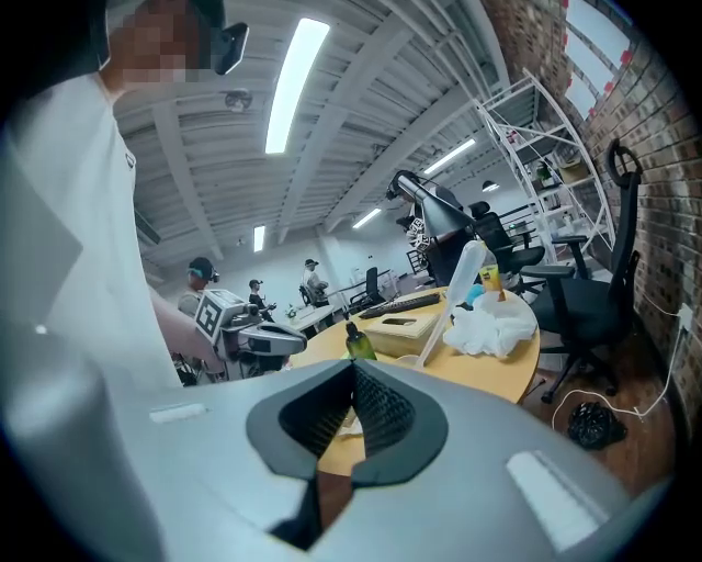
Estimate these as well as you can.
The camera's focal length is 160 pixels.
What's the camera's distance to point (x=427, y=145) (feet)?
8.6

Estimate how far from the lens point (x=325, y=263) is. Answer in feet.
15.8

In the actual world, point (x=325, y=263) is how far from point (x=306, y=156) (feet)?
10.1

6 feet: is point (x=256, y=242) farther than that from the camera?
Yes.

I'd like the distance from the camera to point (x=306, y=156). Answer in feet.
6.9

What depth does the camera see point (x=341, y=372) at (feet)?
0.3

